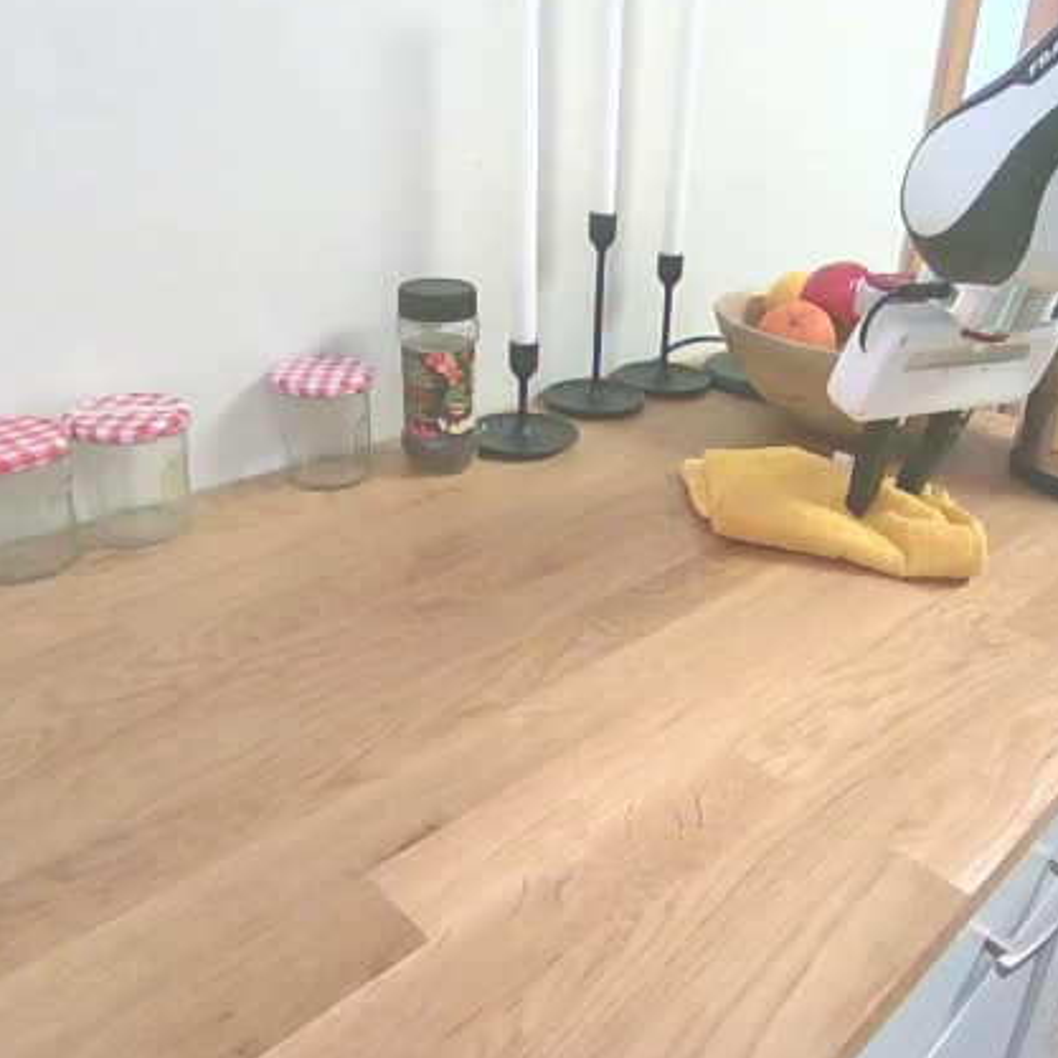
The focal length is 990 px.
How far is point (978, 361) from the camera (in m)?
0.712
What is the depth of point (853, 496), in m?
0.777
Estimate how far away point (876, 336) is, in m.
0.654
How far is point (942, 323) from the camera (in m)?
0.663
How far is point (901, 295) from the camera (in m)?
0.643
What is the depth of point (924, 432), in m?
0.771
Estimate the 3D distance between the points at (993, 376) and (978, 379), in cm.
1.7
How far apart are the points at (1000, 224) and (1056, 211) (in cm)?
3.0
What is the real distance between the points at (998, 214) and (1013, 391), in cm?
28.6
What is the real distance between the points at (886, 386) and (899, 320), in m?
0.047
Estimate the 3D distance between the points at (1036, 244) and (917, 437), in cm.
27.0
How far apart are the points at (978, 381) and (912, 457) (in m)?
0.084
